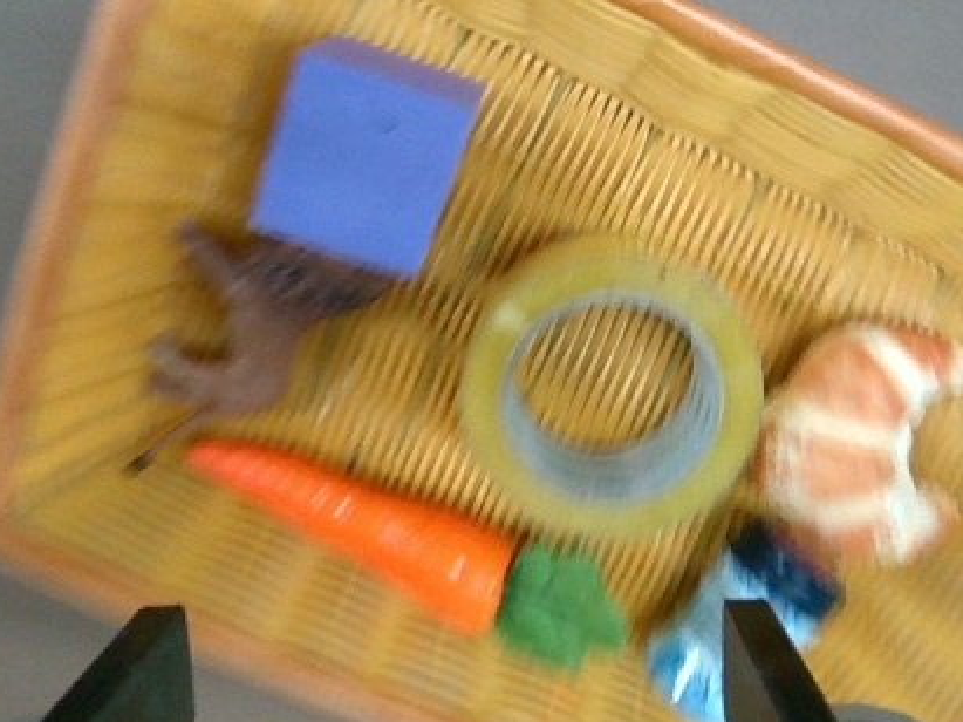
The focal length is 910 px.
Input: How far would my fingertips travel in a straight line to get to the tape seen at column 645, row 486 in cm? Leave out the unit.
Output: 19.3
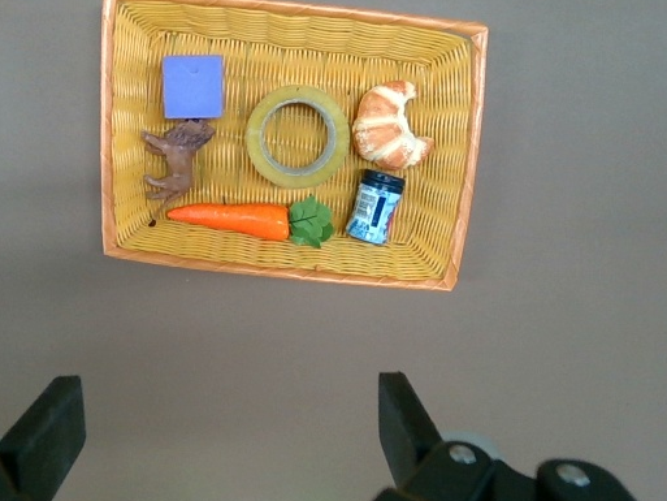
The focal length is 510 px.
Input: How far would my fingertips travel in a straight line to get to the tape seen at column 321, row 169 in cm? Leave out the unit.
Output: 40.1
